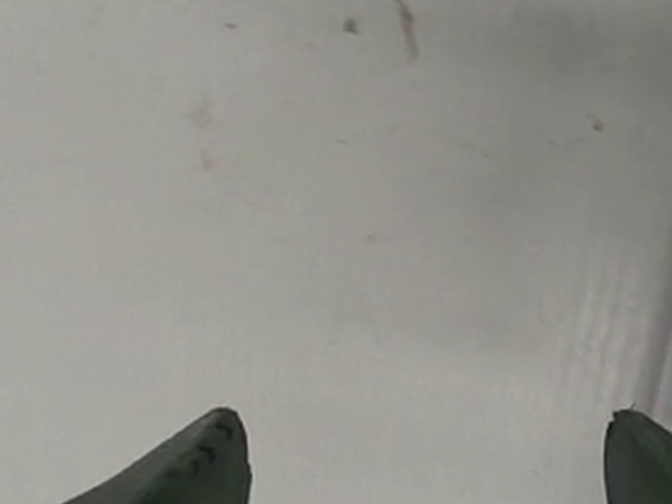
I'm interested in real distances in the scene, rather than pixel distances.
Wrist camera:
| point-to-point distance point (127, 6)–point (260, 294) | 92 millimeters. |
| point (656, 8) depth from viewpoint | 237 millimeters. |
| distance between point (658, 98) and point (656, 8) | 23 millimeters. |
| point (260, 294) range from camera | 296 millimeters. |
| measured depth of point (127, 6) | 283 millimeters. |
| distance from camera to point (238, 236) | 292 millimeters. |
